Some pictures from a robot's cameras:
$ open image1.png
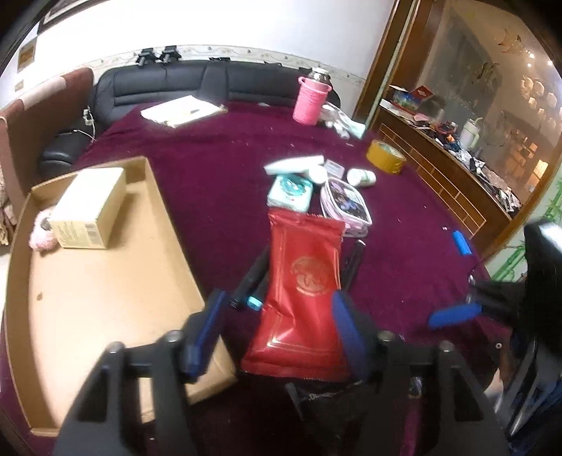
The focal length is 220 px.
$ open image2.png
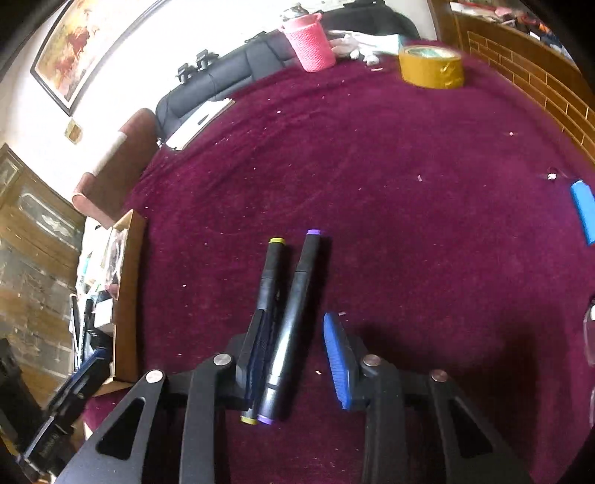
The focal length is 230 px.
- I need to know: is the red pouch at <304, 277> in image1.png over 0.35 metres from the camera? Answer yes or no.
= No.
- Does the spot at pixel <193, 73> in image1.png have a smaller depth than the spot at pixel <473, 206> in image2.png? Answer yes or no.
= No.
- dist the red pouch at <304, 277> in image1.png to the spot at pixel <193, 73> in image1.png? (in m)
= 1.521
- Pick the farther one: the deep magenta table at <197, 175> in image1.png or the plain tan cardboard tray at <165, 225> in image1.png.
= deep magenta table
